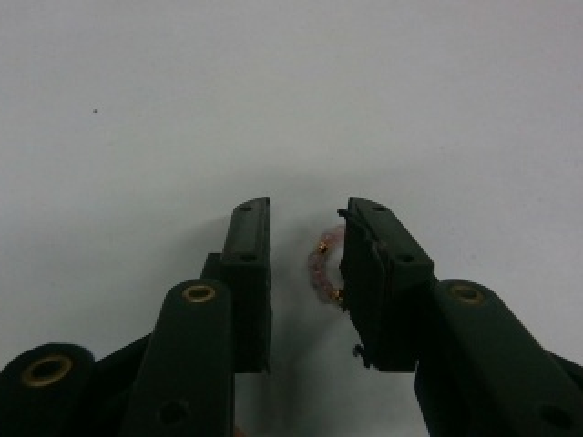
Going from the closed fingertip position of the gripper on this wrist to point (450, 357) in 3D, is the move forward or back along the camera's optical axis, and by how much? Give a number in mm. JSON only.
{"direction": "back", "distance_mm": 53}

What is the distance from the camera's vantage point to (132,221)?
0.120 metres

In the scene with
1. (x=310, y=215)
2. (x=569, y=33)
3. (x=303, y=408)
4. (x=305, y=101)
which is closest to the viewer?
(x=303, y=408)

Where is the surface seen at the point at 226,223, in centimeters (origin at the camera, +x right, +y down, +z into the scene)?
(-2.0, 0.1, 12.1)

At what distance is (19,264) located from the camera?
0.112m

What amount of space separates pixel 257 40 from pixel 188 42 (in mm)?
28

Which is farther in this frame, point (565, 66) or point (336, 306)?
point (565, 66)

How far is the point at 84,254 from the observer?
0.115 m

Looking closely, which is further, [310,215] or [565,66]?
[565,66]

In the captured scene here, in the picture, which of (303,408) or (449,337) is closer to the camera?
(449,337)

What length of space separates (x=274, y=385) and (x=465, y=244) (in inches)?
2.74

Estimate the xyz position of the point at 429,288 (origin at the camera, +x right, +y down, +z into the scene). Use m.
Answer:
(0.025, 0.013, 0.072)

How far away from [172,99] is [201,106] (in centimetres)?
1.2

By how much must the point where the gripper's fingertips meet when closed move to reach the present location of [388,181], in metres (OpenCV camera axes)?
(0.028, -0.020, 0.017)

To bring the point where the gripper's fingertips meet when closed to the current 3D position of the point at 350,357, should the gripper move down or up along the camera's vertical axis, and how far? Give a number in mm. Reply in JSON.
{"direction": "down", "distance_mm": 29}

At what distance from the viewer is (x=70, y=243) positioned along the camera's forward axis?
0.116m

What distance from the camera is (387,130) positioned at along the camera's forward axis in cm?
14.1

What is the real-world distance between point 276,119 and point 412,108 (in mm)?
50

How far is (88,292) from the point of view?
0.359 ft

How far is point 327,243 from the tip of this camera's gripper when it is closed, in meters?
0.009

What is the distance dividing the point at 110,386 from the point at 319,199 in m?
0.082

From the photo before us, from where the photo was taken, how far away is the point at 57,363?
59 mm

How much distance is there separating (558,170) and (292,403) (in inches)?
4.50

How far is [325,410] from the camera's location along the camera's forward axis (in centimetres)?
9.8

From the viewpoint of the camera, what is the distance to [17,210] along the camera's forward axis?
12.0 cm

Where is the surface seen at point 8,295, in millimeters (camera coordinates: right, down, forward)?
(-81, 22, 108)

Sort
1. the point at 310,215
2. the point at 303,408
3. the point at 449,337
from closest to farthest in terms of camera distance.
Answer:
the point at 449,337 → the point at 303,408 → the point at 310,215
